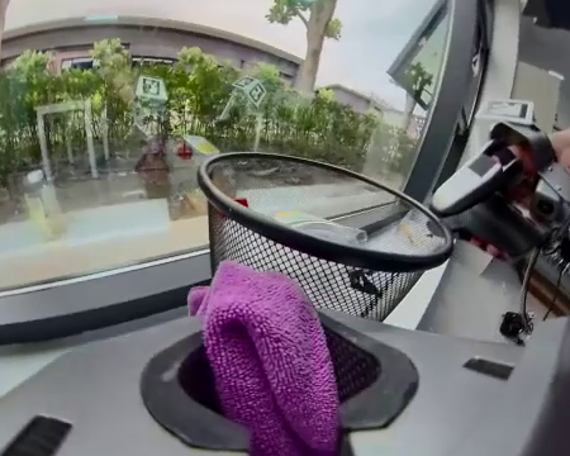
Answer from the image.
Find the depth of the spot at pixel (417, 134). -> About 71.4 cm
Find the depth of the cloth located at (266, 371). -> About 6.6 cm
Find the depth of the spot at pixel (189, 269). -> About 32.0 cm
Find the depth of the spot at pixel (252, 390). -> About 6.6 cm
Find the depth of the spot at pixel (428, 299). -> About 45.2 cm
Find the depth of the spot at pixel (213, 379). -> About 6.8 cm
